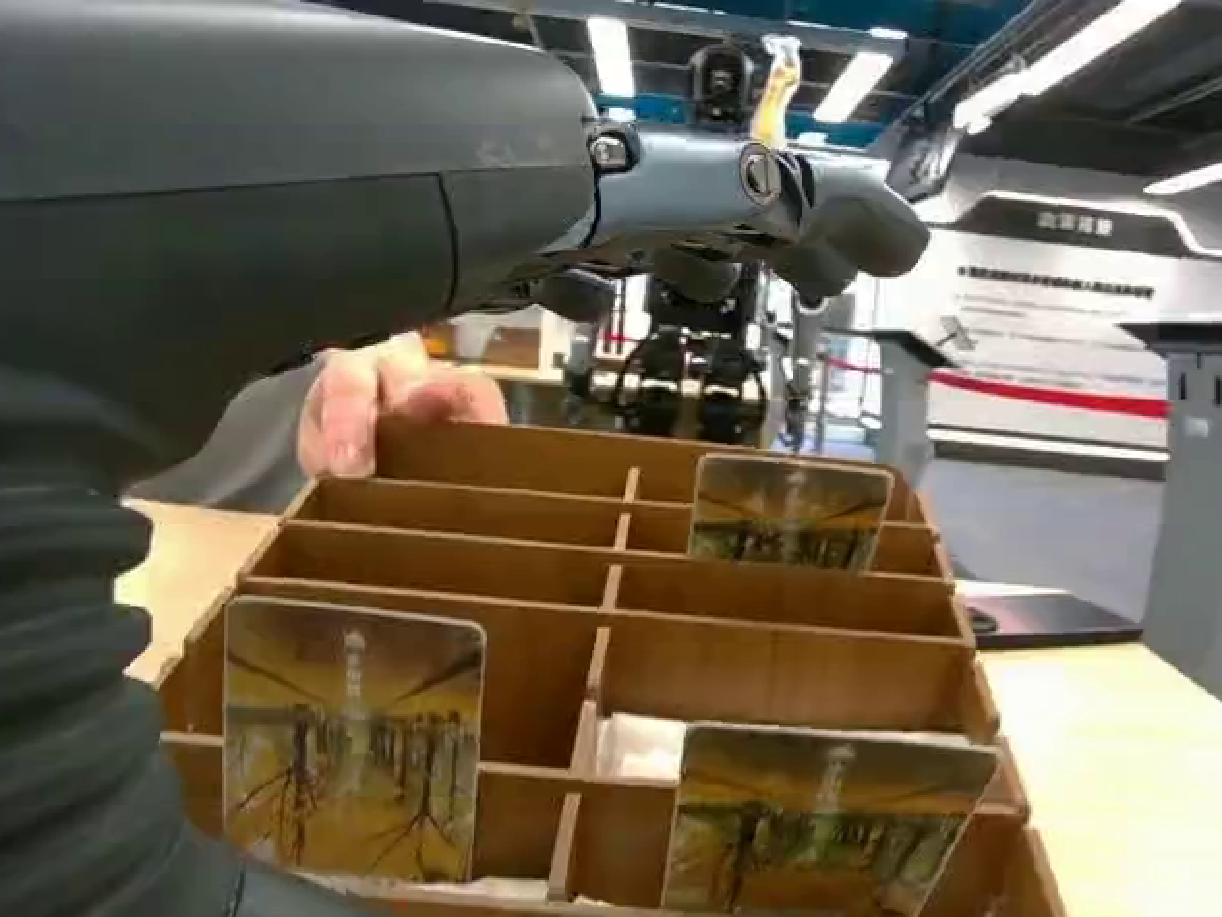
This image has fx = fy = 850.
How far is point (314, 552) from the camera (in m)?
0.25
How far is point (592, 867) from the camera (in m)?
0.19
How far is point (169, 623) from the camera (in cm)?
42.7
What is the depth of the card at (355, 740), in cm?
18.1
